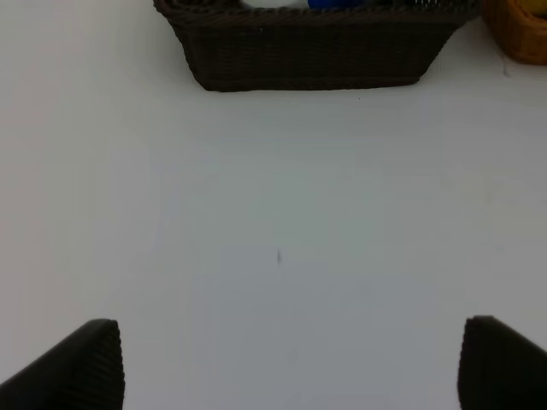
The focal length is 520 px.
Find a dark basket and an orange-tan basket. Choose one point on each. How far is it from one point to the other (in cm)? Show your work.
Dark basket: at (316, 56), depth ≈ 50.1 cm
Orange-tan basket: at (522, 34), depth ≈ 54.7 cm
Difference across the image ≈ 22.1 cm
Depth difference = 54.7 - 50.1 = 4.6 cm
Distance = sqrt(difference across the image^2 + depth difference^2) = sqrt(22.1^2 + 4.6^2) = 22.6 cm
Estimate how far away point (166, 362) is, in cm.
37.0
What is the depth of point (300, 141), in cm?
50.5
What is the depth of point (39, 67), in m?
0.538
